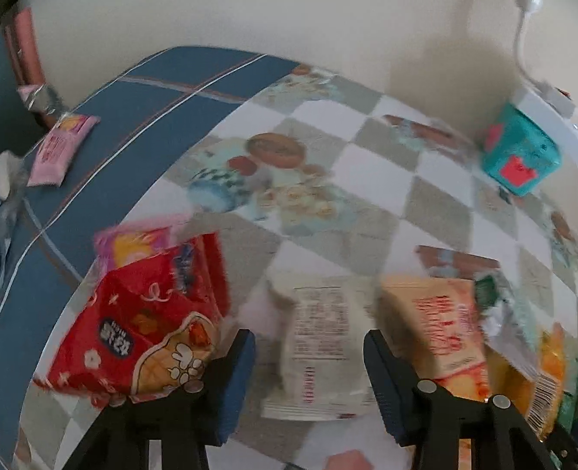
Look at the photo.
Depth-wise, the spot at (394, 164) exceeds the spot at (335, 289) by 3.1 inches.
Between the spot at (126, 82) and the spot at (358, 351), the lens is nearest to the spot at (358, 351).
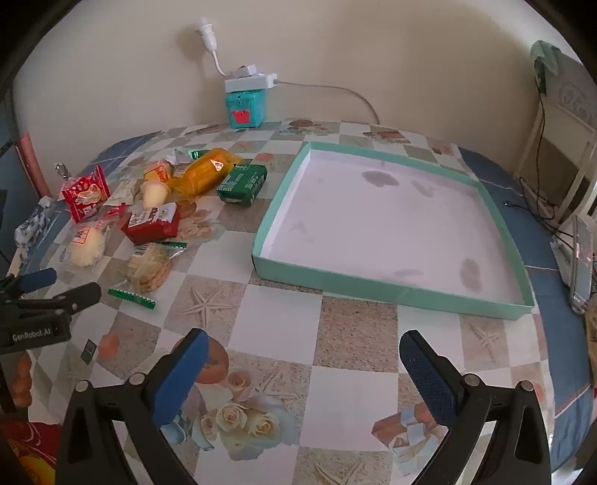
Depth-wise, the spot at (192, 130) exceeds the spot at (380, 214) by 8.5 inches.
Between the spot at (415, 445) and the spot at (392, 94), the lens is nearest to the spot at (415, 445).
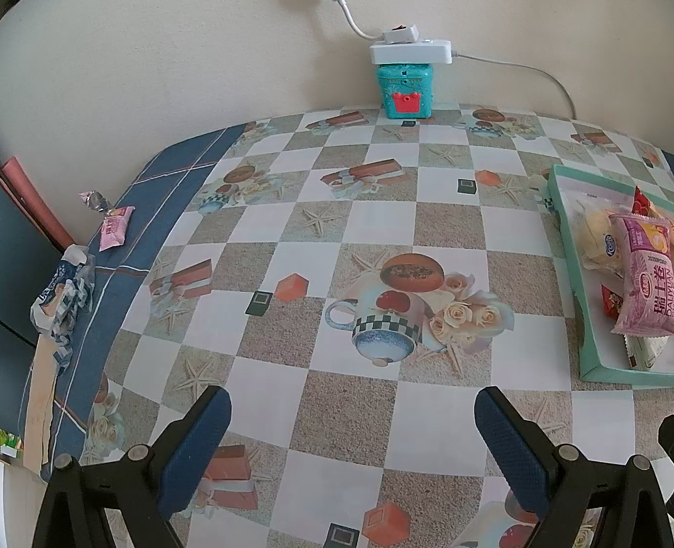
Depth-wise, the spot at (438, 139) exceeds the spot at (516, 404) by 7.9 inches.
